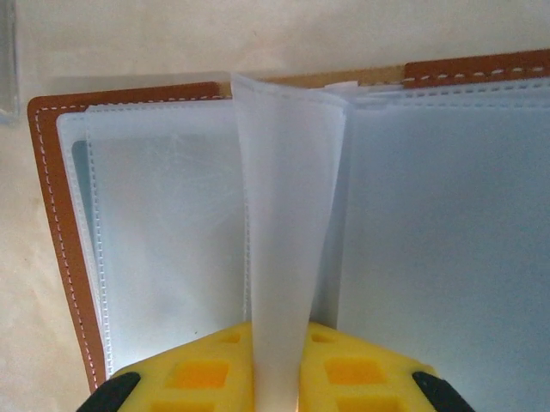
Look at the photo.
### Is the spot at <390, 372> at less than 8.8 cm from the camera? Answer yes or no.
yes

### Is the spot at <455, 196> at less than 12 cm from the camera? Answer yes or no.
yes

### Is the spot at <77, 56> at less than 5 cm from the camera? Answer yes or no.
no

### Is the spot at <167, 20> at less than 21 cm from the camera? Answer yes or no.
yes

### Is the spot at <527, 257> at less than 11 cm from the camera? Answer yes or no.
yes

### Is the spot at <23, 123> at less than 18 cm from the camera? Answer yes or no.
yes

